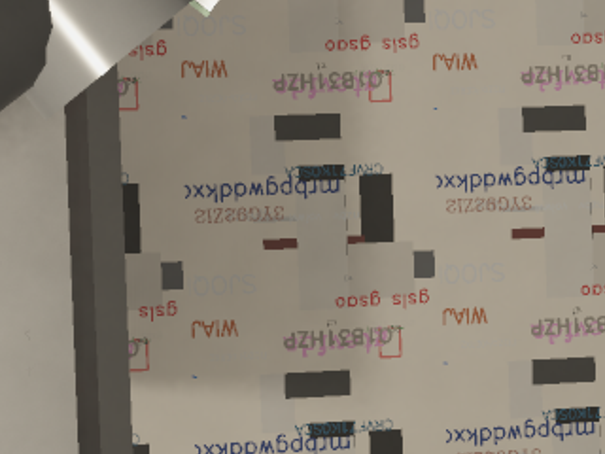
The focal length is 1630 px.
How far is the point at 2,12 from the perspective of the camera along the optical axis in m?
0.603

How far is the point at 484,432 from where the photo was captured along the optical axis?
2.079 metres

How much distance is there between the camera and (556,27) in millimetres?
2097

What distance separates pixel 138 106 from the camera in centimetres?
197.6
